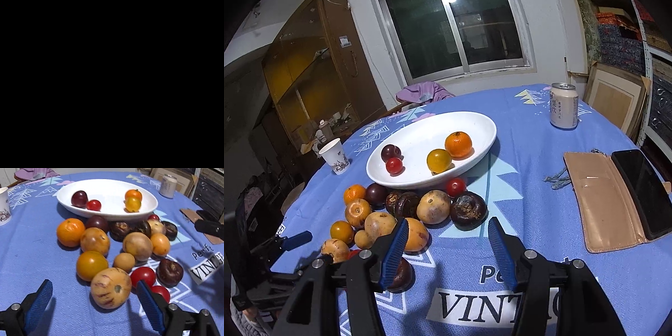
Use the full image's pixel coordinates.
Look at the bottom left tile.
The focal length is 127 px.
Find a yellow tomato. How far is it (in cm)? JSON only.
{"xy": [92, 265], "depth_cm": 14.0}
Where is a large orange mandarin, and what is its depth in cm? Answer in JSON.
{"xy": [71, 232], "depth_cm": 18.2}
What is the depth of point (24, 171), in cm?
85.0
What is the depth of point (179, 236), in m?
0.234
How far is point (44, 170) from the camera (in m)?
0.886
